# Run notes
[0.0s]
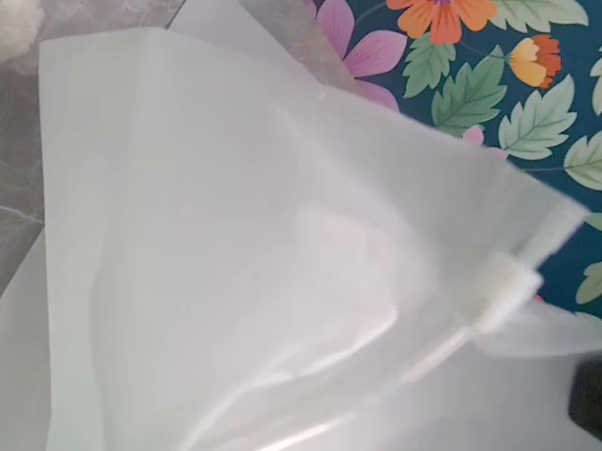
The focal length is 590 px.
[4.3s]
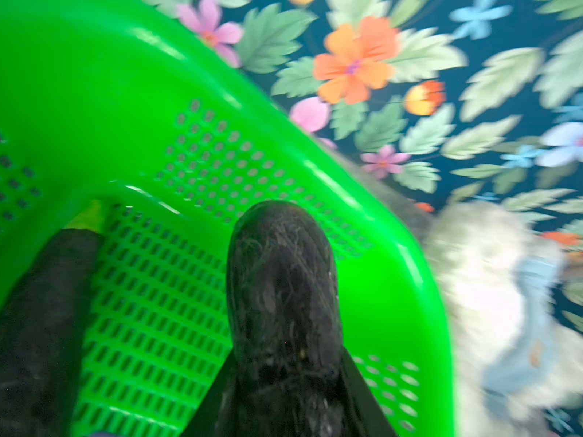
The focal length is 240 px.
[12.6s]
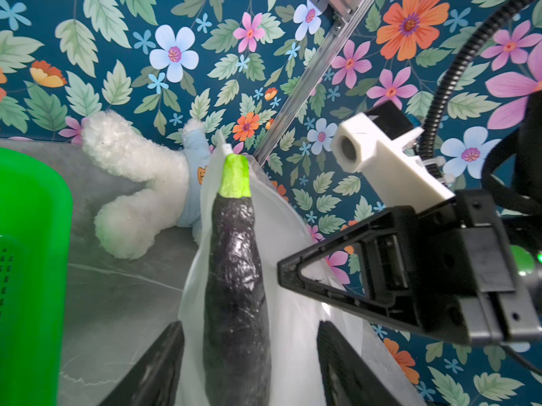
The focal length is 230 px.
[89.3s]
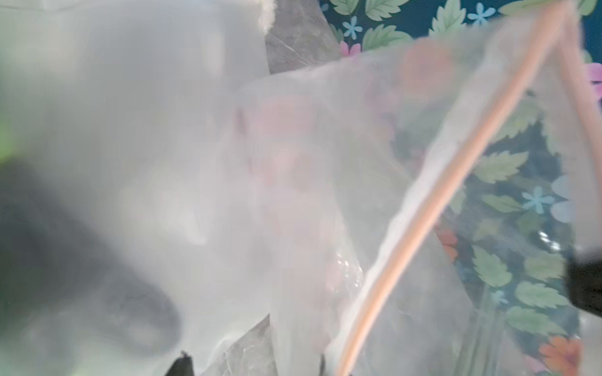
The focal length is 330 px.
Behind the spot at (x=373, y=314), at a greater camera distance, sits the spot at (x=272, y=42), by 31.0 cm.
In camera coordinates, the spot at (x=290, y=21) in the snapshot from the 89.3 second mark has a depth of 44.2 cm.
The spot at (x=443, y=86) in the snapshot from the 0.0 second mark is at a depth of 56.9 cm.
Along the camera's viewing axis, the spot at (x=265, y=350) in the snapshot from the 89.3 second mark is 27.3 cm out.
